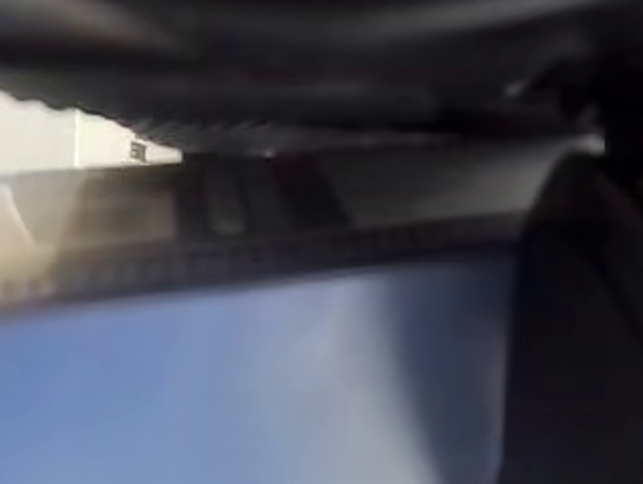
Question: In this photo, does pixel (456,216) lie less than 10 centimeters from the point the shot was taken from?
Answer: Yes

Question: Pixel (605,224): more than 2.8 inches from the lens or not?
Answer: No

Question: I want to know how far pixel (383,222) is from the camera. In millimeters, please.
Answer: The camera is 75 millimeters from pixel (383,222).

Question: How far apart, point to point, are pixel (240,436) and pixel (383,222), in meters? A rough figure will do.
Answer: My estimate is 0.03 meters.

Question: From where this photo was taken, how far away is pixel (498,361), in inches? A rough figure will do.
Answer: That's 3 inches.

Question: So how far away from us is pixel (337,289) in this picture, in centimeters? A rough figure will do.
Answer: Somewhere near 7 centimeters.

